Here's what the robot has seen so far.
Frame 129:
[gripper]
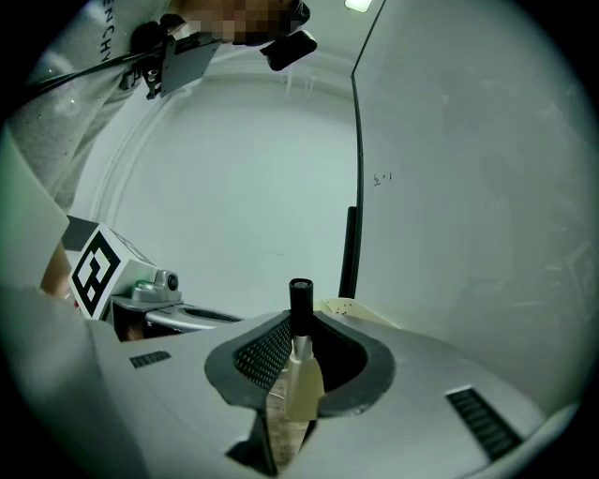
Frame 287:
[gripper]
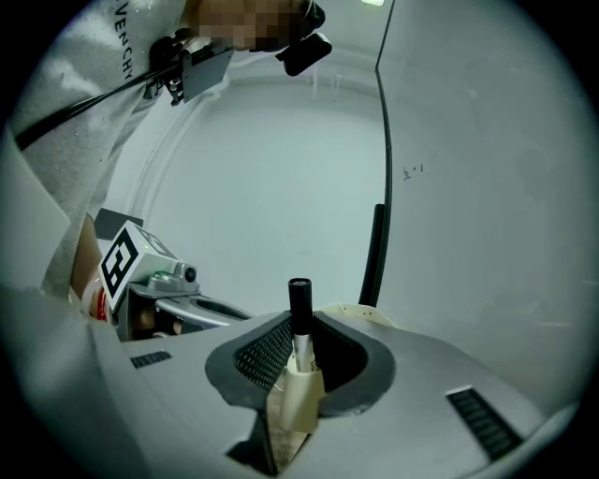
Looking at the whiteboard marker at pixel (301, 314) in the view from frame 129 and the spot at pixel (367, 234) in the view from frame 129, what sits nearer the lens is the whiteboard marker at pixel (301, 314) in the view from frame 129.
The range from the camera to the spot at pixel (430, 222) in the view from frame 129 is 107 millimetres.
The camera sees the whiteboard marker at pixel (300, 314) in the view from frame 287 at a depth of 94 millimetres.
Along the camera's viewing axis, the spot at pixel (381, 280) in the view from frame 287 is 197 millimetres out.
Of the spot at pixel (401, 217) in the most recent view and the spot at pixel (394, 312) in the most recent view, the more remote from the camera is the spot at pixel (401, 217) in the most recent view.
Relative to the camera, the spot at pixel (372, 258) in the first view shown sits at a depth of 196 millimetres.
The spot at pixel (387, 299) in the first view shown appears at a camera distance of 147 millimetres.
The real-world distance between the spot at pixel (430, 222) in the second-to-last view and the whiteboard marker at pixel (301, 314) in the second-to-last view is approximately 142 millimetres.
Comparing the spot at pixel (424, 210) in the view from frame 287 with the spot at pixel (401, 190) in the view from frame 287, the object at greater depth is the spot at pixel (401, 190) in the view from frame 287.
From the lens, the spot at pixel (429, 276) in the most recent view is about 106 millimetres away.
